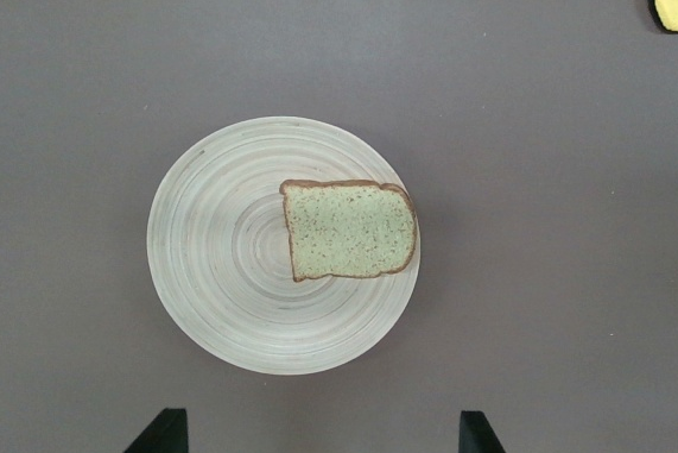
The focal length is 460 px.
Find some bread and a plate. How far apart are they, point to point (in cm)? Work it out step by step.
Bread: pixel (353, 228), depth ≈ 50.1 cm
Plate: pixel (217, 233), depth ≈ 52.3 cm
Gap in the image plane ≈ 15.4 cm
Depth gap = 52.3 − 50.1 = 2.2 cm
Distance = √(gap in the image plane² + depth gap²) = √(15.4² + 2.2²) = 15.6 cm
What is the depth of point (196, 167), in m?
0.482
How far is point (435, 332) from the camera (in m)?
0.591
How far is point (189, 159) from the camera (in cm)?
47.5
